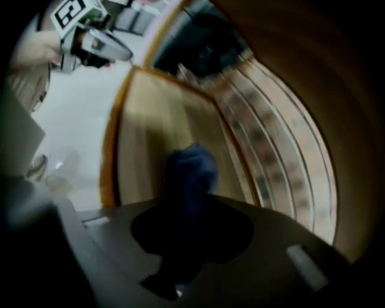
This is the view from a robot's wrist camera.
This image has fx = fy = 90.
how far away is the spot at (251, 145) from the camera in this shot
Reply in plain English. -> The scene depth at the spot at (251, 145) is 28.0 centimetres.
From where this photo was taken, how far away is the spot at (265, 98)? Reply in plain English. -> The camera sees the spot at (265, 98) at a depth of 22.9 centimetres.
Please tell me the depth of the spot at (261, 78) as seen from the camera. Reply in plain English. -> The depth of the spot at (261, 78) is 22.3 centimetres.
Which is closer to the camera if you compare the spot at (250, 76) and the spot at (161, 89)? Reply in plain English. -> Of the spot at (161, 89) and the spot at (250, 76), the one nearer the lens is the spot at (161, 89).
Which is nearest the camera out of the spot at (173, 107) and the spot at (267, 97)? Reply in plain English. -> From the camera's viewpoint, the closer of the spot at (173, 107) and the spot at (267, 97) is the spot at (173, 107).
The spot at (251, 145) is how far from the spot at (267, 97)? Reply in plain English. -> The straight-line distance between the spot at (267, 97) and the spot at (251, 145) is 17.2 centimetres.
